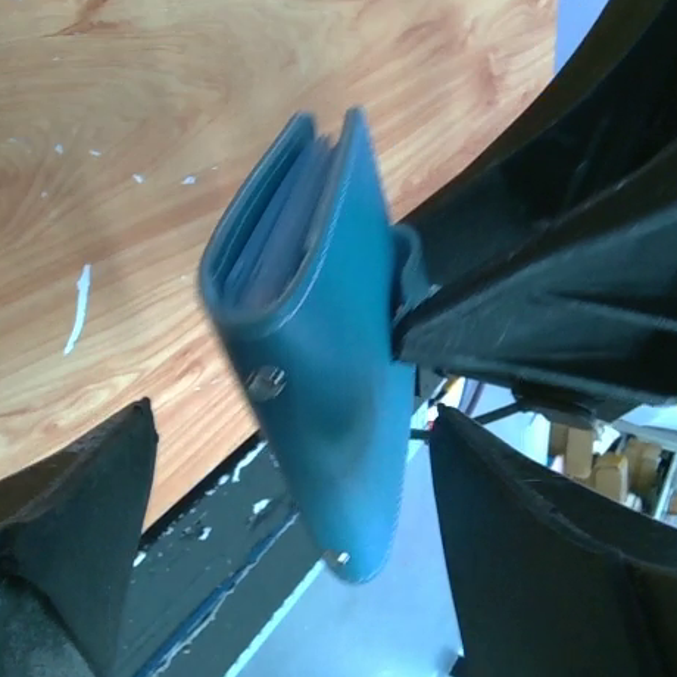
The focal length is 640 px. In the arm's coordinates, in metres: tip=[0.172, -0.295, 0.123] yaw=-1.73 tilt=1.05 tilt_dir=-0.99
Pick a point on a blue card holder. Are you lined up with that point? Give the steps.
Blue card holder: at (311, 277)
Going straight down, the gripper lands at: (292, 417)
Error right in the picture ≈ -0.022 m, after correcting for the viewing angle (in raw pixels, the point is right of the landing spot)
Error up in the picture ≈ 0.038 m
Picture right, in the arm's axes = (cos(yaw), sin(yaw)) = (cos(-1.73), sin(-1.73)) = (-0.159, -0.987)
Picture up, in the arm's axes = (-sin(yaw), cos(yaw)) = (0.987, -0.159)
Move = error right × picture right + error up × picture up = -0.022 × (-0.159, -0.987) + 0.038 × (0.987, -0.159) = (0.041, 0.016) m
Goal = tip + move = (0.172, -0.295) + (0.041, 0.016) = (0.213, -0.279) m
Distance to move = √(0.041² + 0.016²) = 0.044 m
Lined up (within 0.02 m)? 0.044 ≥ 0.02, so no
